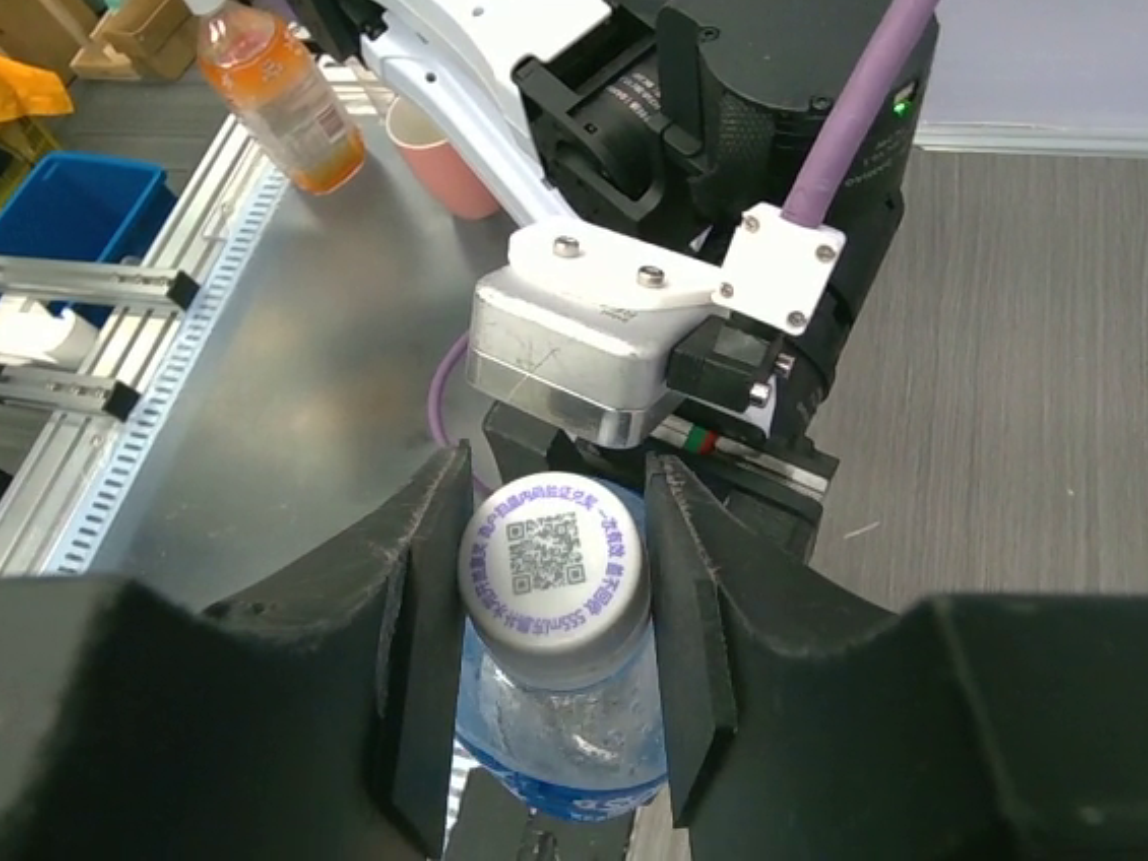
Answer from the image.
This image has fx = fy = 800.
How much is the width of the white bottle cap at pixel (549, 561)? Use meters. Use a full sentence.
The white bottle cap at pixel (549, 561) has a width of 0.027 m.
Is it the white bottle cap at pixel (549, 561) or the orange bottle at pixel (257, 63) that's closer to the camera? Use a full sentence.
In the comparison between the white bottle cap at pixel (549, 561) and the orange bottle at pixel (257, 63), the closer to the camera is the white bottle cap.
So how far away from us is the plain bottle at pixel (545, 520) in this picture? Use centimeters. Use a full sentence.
From the viewpoint of this photo, the plain bottle at pixel (545, 520) is 12.2 cm away.
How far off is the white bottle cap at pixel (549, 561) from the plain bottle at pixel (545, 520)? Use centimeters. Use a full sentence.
The Euclidean distance from the plain bottle at pixel (545, 520) to the white bottle cap at pixel (549, 561) measures 0.6 cm.
